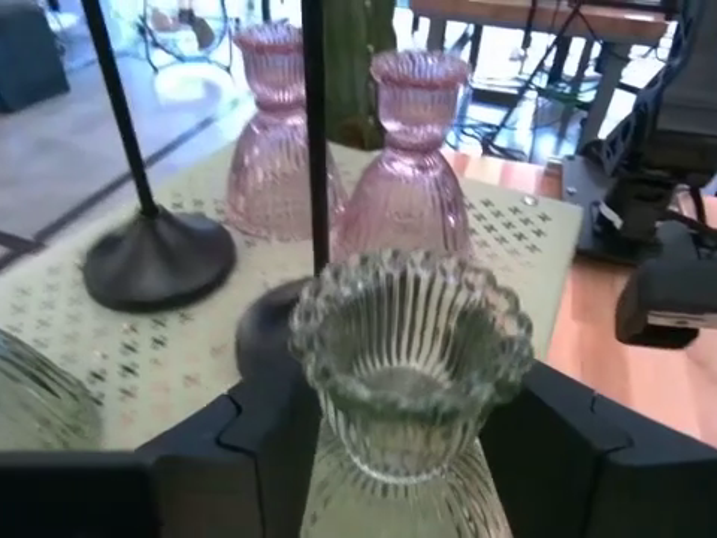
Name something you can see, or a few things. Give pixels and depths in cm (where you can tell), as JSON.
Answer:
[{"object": "pale green glass holder", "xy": [411, 351]}, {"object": "mint perforated stand", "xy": [499, 245], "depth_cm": 25.1}, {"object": "black holder", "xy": [156, 256], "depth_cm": 20.9}, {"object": "pink holders", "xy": [413, 165], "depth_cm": 20.3}]

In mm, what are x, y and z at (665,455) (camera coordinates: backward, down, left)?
(-57, 22, -36)

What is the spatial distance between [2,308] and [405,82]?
0.639 ft

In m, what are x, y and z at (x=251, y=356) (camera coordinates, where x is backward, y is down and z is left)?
(-0.177, 0.032, 0.039)

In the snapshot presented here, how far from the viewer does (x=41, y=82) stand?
8.905ft

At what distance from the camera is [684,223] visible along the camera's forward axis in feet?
1.592

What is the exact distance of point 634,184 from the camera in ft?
1.484

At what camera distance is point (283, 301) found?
192mm

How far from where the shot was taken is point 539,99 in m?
2.549

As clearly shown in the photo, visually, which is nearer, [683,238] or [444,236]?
[444,236]

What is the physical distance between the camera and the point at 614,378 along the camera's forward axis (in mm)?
382

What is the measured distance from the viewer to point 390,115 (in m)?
0.192

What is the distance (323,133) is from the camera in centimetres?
13.8

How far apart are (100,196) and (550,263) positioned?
2.155 meters

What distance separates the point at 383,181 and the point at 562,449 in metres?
0.156

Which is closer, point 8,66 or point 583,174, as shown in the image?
point 583,174

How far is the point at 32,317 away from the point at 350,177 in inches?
7.18

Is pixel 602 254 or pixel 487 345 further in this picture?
pixel 602 254
